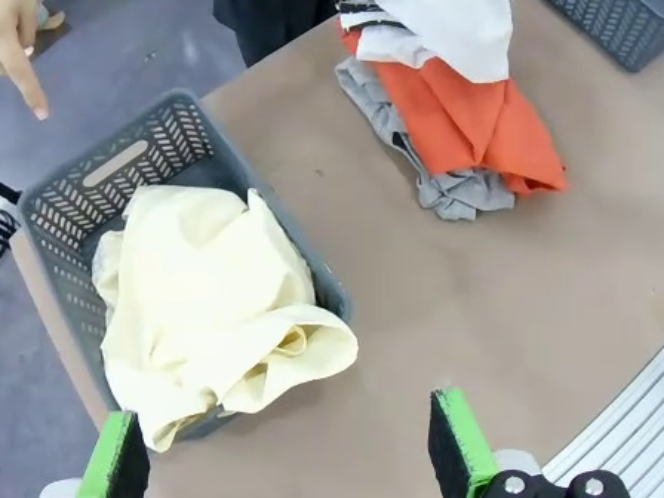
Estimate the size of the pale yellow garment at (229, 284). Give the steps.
Real size ~ 20.9 cm
Opposite edges: (101, 346), (299, 251)
Size in the image = sqrt((299 - 101)**2 + (346 - 251)**2) = 220 px
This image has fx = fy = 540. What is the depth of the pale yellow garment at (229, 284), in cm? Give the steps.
Distance = focal length * real size / size in the image = 540 * 20.9 / 220 = 51.3 cm
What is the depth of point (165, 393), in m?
0.41
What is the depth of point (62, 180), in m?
0.54
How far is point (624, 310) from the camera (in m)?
0.50
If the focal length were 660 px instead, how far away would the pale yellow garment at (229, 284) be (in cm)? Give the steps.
Distance = focal length * real size / size in the image = 660 * 20.9 / 220 = 62.7 cm
